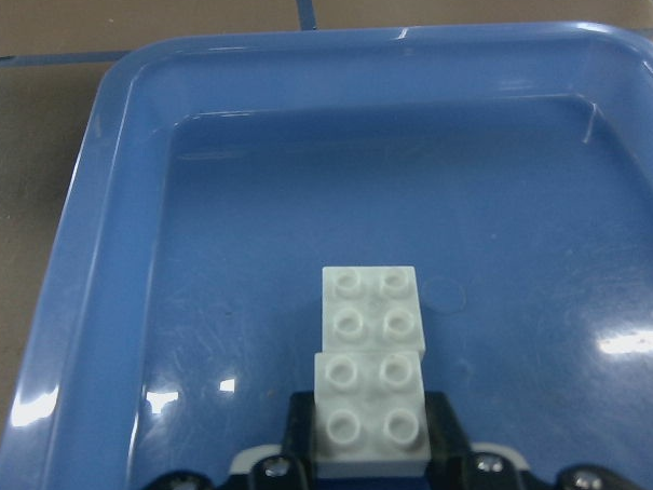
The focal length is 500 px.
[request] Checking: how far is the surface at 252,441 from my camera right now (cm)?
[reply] Its depth is about 15.6 centimetres.
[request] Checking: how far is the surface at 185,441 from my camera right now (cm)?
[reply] Its depth is about 15.6 centimetres.
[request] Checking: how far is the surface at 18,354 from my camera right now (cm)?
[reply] Its depth is about 17.3 centimetres.
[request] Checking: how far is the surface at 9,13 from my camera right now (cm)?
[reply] Its depth is about 31.1 centimetres.
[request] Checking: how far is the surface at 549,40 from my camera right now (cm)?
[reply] Its depth is about 24.7 centimetres.
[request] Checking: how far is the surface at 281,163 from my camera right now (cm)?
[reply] Its depth is about 23.1 centimetres.
